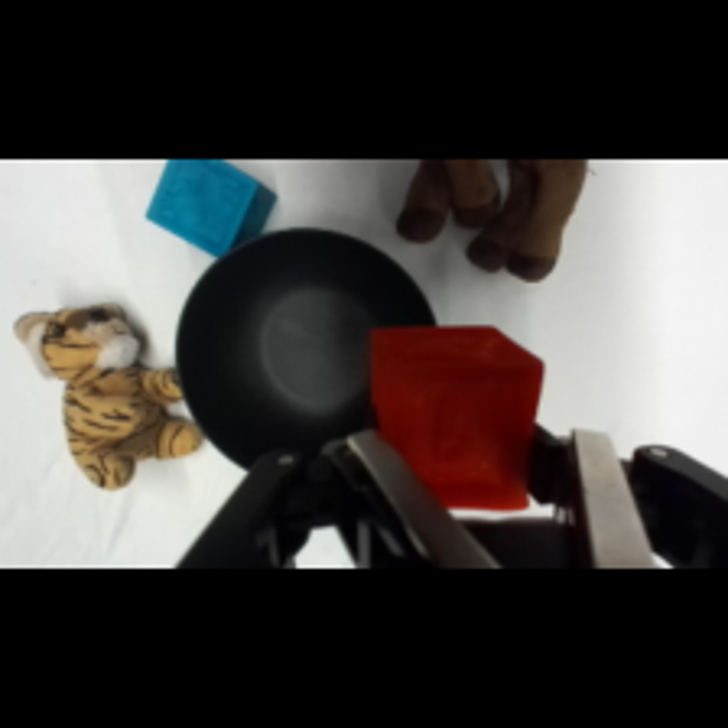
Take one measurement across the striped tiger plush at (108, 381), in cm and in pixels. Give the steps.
Physical size ≈ 12.2 cm
Endpoints: (74, 309), (145, 459)
Size in pixels = sqrt((145 - 74)^2 + (459 - 309)^2) = 166 px
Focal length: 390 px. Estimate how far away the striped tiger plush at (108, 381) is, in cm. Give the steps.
Distance from the camera = focal length * physical size / size in pixels = 390 * 12.2 / 166 = 28.7 cm
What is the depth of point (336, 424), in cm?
31.9
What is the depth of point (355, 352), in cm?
31.3
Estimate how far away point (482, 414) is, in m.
0.13
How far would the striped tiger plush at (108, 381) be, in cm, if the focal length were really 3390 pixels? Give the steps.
Distance from the camera = focal length * physical size / size in pixels = 3390 * 12.2 / 166 = 249.1 cm
